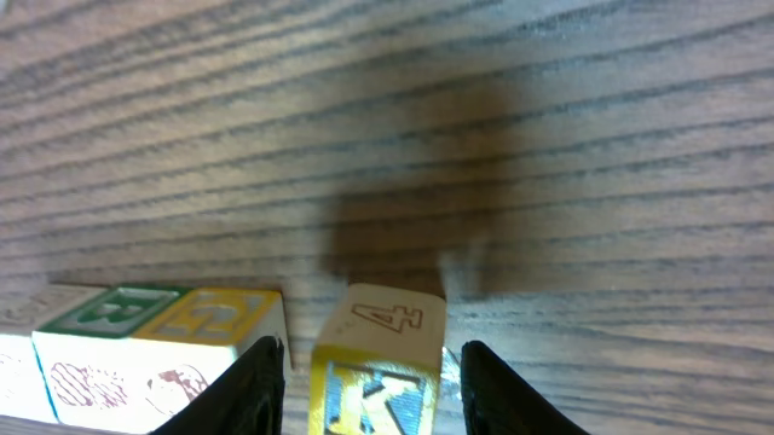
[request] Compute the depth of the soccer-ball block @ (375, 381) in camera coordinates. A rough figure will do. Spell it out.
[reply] nine centimetres
